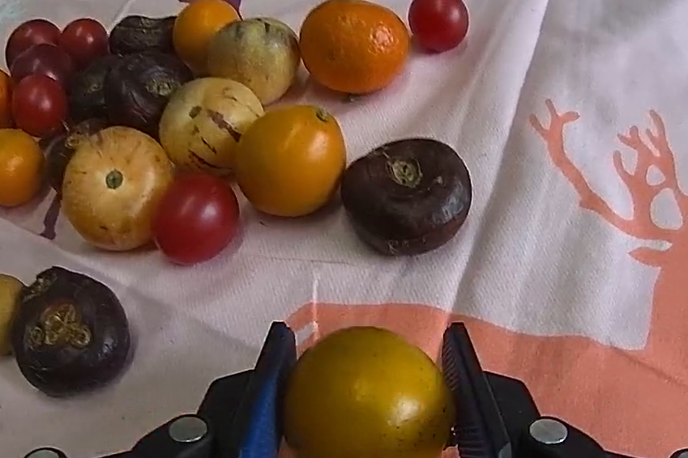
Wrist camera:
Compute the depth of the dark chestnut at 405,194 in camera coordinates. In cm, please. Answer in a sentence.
The dark chestnut at 405,194 lies at roughly 15.4 cm from the camera.
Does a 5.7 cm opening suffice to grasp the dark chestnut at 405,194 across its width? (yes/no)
Yes
